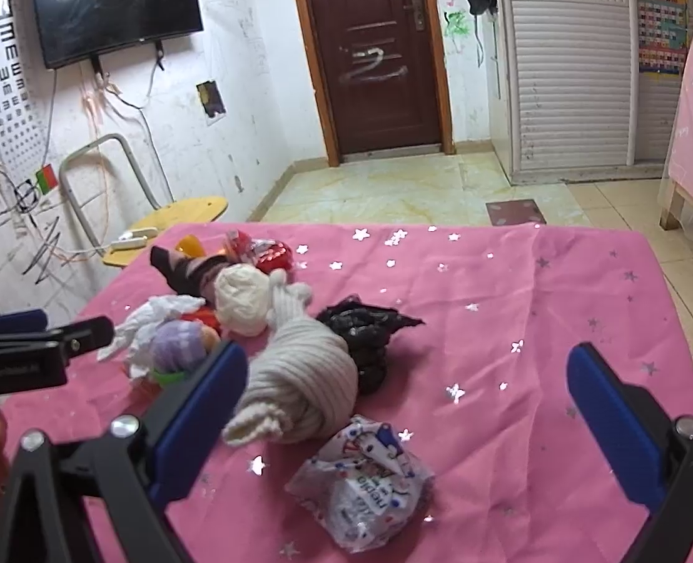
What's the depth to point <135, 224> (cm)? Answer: 124 cm
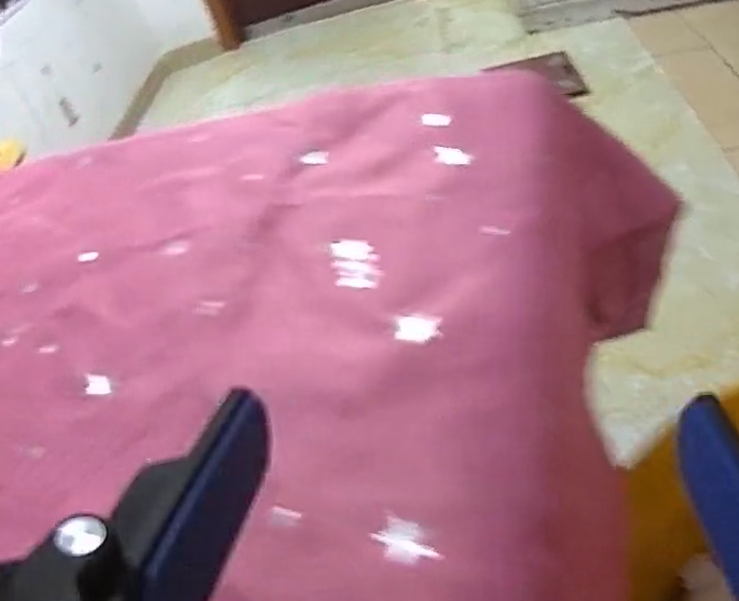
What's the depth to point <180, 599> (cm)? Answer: 8 cm
